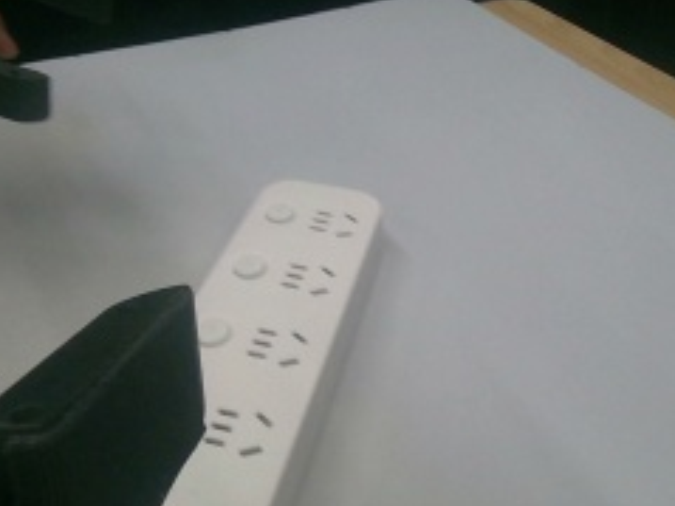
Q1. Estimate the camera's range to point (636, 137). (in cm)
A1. 45.5cm

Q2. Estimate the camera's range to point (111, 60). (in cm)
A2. 53.5cm

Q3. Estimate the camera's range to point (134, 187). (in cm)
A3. 40.1cm

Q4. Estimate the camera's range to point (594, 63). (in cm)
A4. 58.0cm

